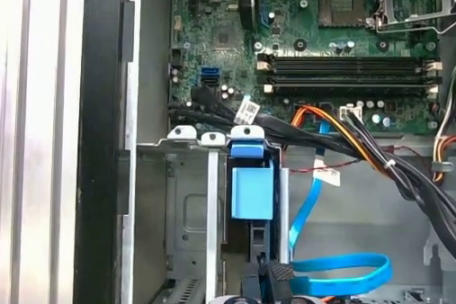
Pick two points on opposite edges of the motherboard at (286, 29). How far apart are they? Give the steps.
True size ~ 23.7 cm
Opposite edges: (172, 29), (433, 29)
Size in pixels = 433 - 172 = 261 px
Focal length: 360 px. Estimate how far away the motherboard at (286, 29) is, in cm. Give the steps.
Depth = focal length * true size / size in pixels = 360 * 23.7 / 261 = 32.7 cm
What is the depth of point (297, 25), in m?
0.330
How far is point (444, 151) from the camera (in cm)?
29.8
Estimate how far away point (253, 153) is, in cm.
18.1
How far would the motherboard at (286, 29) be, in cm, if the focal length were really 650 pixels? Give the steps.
Depth = focal length * true size / size in pixels = 650 * 23.7 / 261 = 59.0 cm
